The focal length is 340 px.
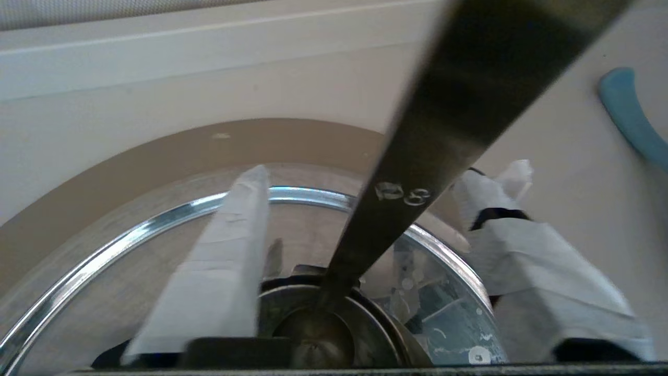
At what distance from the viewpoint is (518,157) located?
18.2cm

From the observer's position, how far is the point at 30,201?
6.22 inches

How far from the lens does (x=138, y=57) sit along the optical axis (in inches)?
7.08

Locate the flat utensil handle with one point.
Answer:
(433, 130)

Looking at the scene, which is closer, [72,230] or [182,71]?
[72,230]

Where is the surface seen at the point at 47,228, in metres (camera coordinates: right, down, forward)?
(-0.130, 0.018, 0.150)

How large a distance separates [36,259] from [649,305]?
10.70 inches

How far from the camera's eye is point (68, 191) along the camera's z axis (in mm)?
158

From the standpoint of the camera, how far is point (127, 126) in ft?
0.579

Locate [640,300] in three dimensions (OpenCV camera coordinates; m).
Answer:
(0.138, 0.050, 0.151)

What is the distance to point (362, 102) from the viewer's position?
18.7 cm

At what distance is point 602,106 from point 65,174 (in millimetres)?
293

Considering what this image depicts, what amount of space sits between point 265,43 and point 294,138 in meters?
0.063

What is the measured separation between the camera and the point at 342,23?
0.192m

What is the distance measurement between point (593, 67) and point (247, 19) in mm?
209

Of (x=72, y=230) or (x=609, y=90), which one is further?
(x=609, y=90)

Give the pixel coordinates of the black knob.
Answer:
(313, 329)

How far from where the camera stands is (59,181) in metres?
0.162

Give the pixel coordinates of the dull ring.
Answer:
(130, 166)
